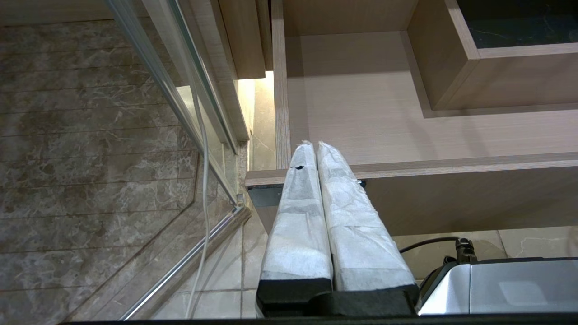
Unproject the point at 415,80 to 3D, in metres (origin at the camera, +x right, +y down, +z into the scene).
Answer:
(0.223, -0.153, 0.506)

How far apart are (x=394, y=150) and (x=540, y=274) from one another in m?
0.256

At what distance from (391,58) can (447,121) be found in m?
0.145

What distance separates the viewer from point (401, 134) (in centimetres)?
46.5

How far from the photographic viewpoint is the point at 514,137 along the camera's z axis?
465 mm

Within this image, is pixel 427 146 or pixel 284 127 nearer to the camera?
pixel 284 127

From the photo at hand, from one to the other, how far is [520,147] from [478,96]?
0.104 m

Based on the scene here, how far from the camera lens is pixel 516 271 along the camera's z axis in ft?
1.308

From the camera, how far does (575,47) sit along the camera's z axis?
39.4cm

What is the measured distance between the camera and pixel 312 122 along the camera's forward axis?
455 mm

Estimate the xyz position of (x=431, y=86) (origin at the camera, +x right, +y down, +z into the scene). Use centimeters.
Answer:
(23.9, -13.4, 48.1)

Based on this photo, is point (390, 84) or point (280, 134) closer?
point (280, 134)

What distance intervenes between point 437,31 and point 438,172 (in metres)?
0.315

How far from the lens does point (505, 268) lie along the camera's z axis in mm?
401

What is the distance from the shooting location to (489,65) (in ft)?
1.306

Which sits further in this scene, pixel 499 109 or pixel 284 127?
pixel 499 109

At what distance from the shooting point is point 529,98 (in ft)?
1.549
